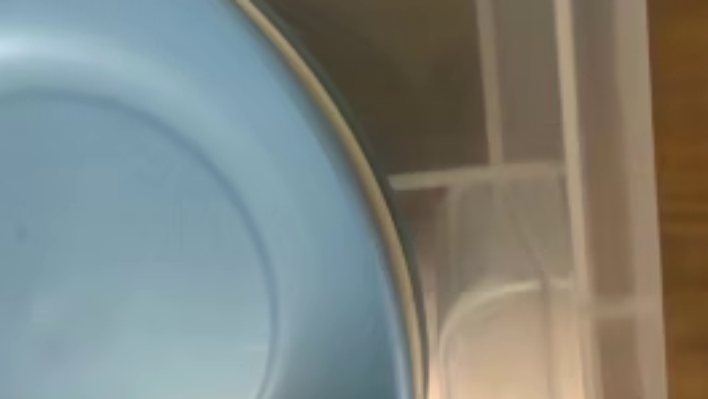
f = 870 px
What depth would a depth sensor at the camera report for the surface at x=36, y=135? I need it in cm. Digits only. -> 19.8
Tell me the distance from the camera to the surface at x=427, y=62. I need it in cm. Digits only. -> 21.7
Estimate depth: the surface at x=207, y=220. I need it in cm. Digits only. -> 19.7
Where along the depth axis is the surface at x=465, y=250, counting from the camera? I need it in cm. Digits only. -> 22.1
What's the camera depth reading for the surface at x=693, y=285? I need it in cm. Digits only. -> 21.3
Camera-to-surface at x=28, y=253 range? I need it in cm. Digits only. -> 20.4
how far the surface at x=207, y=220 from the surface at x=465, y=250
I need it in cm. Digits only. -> 6.4
